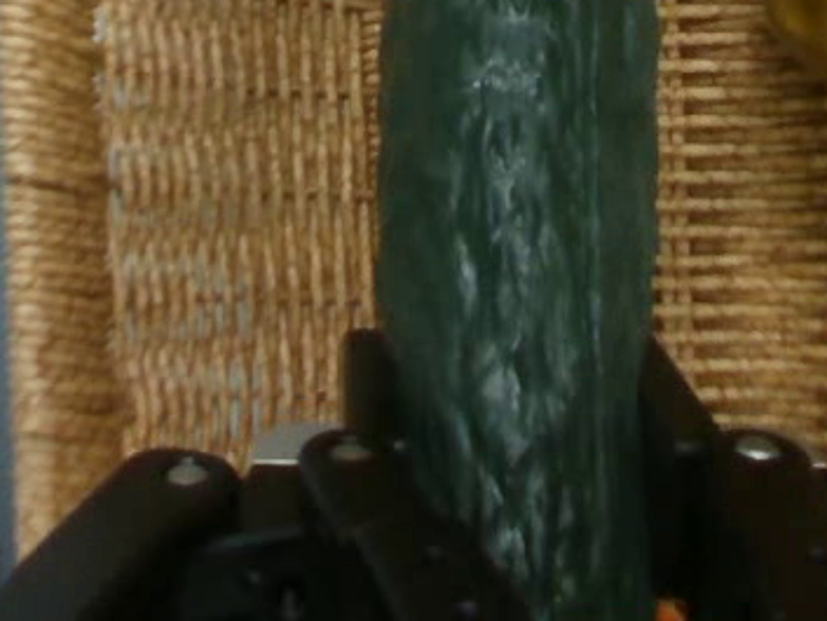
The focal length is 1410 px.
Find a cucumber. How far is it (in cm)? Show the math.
Pixel: (521, 29)
Edges: (383, 101), (655, 108)
Span in the image = √((655 - 383)² + (108 - 101)²) = 272 px
Physical span ≈ 3.0 cm
Distance from the camera = focal length × physical span / span in the image = 1410 × 3.0 / 272 = 15.6 cm
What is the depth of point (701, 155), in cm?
26.2
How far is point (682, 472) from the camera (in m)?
0.141
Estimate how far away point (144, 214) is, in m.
0.272
